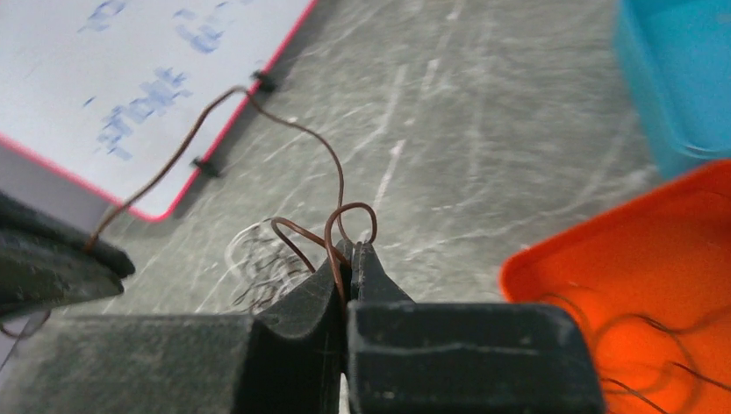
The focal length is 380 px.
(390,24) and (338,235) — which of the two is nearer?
(338,235)

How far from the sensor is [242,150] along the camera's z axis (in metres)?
0.56

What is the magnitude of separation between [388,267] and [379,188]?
0.303 ft

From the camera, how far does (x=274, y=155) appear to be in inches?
20.71

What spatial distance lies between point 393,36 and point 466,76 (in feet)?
0.45

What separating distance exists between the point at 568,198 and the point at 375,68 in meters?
0.29

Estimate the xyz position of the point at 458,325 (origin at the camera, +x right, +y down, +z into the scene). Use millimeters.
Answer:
(8, 10, 32)

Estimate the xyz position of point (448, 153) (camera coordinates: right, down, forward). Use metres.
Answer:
(0.090, -0.057, 0.409)

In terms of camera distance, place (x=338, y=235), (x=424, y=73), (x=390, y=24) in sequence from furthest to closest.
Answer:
(x=390, y=24) → (x=424, y=73) → (x=338, y=235)

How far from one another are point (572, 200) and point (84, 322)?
0.37 meters

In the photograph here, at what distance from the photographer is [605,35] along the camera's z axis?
380 mm

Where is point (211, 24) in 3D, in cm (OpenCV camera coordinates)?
(-21.3, -25.1, 52.2)

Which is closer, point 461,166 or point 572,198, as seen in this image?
point 572,198

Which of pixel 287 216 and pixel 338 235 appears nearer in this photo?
pixel 338 235

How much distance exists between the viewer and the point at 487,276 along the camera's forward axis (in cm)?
34.5

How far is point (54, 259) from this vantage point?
0.12 meters

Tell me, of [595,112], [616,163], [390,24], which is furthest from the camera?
[390,24]

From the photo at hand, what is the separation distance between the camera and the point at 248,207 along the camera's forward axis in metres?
0.51

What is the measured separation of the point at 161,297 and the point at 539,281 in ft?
1.56

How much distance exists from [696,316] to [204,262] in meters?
0.52

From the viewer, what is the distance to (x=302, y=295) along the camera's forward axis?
0.09 metres

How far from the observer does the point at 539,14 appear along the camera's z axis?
42.3 cm

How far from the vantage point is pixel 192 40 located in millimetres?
520
